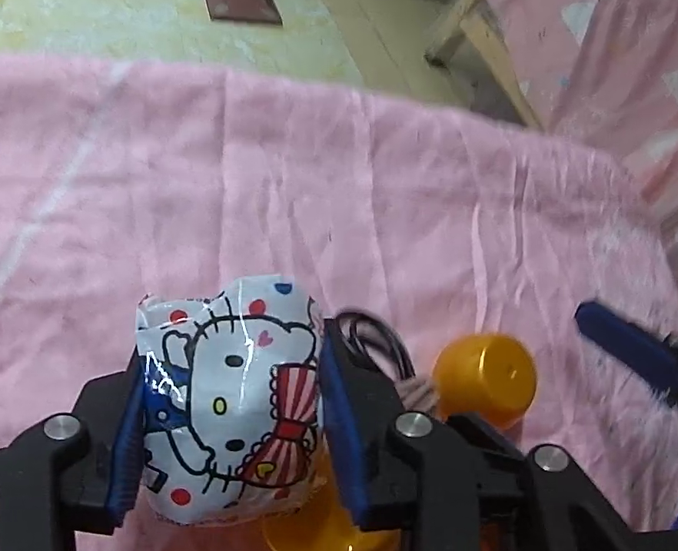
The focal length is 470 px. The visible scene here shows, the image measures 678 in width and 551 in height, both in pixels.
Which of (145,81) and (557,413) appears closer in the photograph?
(145,81)

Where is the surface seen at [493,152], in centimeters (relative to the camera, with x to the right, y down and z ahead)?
(8.4, -6.2, 23.5)

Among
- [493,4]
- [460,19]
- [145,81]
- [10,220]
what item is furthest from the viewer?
[460,19]

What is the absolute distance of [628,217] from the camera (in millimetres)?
291

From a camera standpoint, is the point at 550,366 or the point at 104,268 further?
the point at 550,366

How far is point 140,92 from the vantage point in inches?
6.57

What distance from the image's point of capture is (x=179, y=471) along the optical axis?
0.311 ft

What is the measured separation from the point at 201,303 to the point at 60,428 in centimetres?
4.9

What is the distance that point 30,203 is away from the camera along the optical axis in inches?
5.28

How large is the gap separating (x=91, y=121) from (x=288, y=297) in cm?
10.9

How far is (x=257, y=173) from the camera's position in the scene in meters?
0.18

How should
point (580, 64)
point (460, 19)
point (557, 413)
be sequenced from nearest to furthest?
point (557, 413) → point (580, 64) → point (460, 19)

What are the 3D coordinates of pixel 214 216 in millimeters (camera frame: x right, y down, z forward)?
(-44, -21, 163)

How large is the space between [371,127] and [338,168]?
3.0 cm

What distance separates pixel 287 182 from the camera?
18.2 cm

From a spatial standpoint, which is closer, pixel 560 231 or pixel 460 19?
pixel 560 231

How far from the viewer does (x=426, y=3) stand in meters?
1.99

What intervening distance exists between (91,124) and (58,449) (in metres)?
0.13

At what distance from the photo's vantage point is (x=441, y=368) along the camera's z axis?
171 millimetres

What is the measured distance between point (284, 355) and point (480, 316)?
0.367ft

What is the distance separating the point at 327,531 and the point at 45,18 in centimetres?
155.8

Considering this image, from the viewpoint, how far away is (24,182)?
0.14 meters

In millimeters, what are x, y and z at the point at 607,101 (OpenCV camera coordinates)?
(810, -461, 1148)
